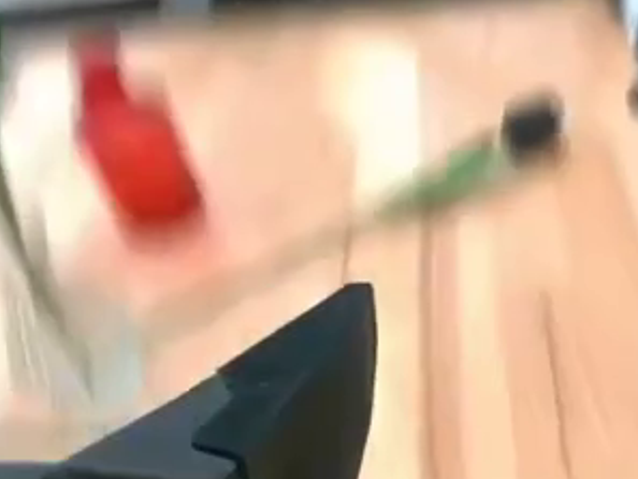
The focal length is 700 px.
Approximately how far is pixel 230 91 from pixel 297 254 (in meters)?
0.23

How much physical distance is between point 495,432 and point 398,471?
2.08 inches

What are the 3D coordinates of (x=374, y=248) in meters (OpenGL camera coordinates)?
(0.039, -0.006, -0.470)

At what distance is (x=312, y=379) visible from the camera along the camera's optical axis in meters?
0.08

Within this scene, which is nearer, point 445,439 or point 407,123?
point 445,439

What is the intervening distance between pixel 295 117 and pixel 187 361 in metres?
0.24

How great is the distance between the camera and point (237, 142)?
58.7 cm

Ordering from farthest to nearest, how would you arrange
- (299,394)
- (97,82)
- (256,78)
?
(256,78)
(97,82)
(299,394)

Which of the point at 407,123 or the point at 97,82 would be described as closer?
the point at 97,82

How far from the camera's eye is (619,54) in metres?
0.57

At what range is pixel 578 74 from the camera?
0.56m

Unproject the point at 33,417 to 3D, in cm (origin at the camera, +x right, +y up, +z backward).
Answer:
(-15.6, -9.9, -43.2)

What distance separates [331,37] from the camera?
68.6 centimetres

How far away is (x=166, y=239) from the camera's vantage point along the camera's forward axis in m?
0.51

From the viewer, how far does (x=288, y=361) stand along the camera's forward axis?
80 millimetres

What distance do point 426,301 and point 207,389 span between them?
36.1 centimetres

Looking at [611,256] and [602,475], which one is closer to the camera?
[602,475]

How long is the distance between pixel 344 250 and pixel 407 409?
13.0cm

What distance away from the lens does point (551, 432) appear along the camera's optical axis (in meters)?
0.35

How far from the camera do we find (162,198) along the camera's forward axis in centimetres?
48.5

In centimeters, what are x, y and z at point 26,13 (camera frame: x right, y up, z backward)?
(-30.8, 24.4, -80.5)

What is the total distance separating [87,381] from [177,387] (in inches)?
2.04

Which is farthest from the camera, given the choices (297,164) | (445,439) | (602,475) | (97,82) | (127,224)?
(297,164)
